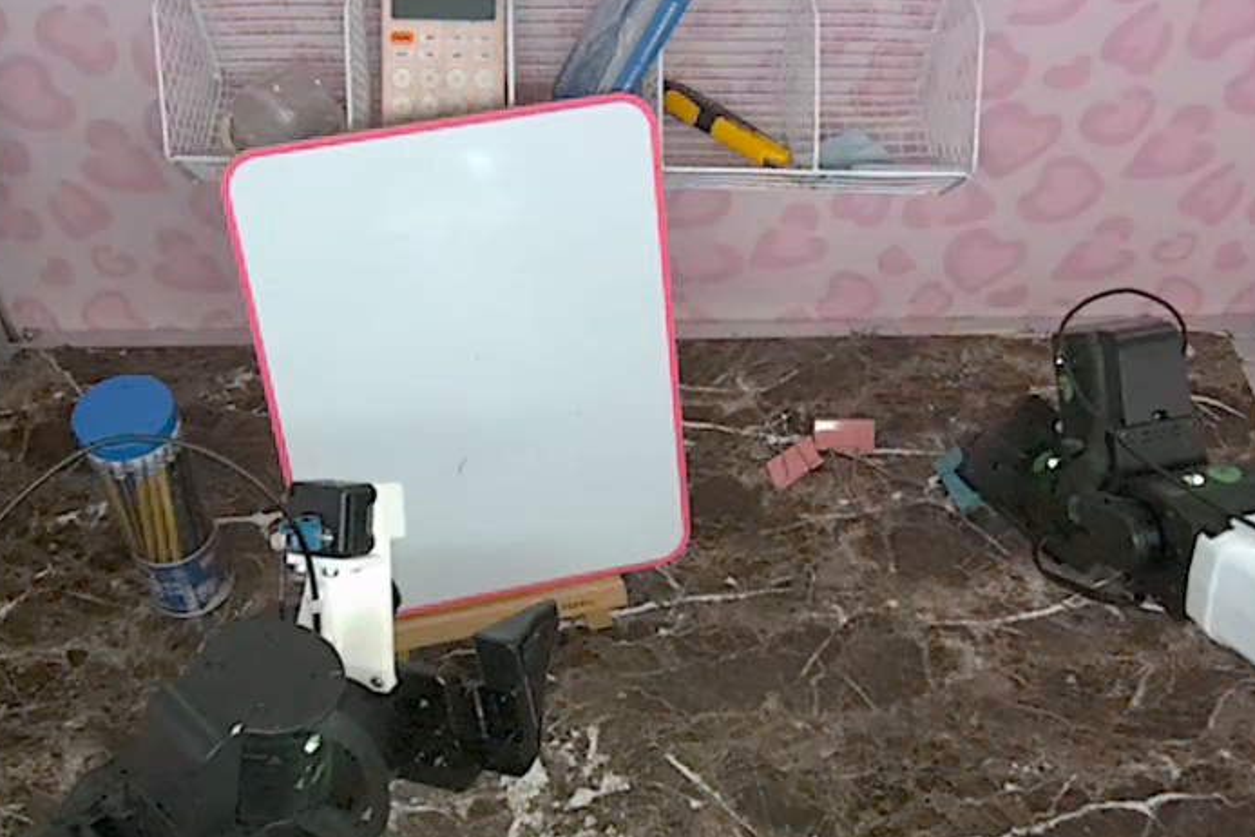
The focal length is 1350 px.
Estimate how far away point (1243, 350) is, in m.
1.236
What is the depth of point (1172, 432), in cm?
69.8
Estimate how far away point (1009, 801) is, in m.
0.941
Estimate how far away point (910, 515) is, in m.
1.104
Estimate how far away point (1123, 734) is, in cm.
97.8
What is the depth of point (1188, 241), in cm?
120.5
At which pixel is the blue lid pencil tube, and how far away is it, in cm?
(127, 426), 90.6 cm
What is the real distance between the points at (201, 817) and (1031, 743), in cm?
67.9
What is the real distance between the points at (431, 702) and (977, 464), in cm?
39.7
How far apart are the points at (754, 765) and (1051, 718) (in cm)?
22.2
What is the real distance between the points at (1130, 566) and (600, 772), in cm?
42.8
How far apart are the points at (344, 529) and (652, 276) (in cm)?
40.4
